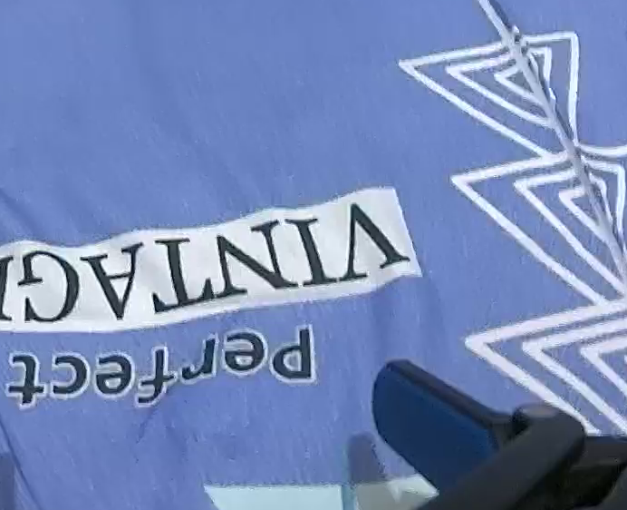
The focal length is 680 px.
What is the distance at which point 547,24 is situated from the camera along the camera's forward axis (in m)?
0.287

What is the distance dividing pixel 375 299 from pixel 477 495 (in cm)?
14.9

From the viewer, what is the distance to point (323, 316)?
0.223 m

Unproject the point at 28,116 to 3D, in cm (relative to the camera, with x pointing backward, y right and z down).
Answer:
(-27.2, -12.4, -6.0)

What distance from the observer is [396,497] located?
19.4 centimetres

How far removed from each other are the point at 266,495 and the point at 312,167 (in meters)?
0.121

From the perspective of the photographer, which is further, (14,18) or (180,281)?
(14,18)

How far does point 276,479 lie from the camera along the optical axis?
19.7cm

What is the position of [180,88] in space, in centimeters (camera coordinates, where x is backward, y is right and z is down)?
(-27.5, -5.5, -7.0)

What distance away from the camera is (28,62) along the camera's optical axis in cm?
28.9

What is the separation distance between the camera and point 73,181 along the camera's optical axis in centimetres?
25.3

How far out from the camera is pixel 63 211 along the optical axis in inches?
9.69

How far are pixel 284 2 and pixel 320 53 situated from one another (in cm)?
3.8

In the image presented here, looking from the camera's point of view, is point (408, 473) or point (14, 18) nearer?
point (408, 473)

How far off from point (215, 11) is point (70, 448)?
0.204 m

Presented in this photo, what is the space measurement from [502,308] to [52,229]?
168 millimetres

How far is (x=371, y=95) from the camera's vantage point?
0.270m

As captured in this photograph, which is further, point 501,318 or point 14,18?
point 14,18

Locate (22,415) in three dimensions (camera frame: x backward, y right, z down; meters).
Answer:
(-0.207, -0.095, 0.056)

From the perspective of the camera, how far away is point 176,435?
0.668 feet
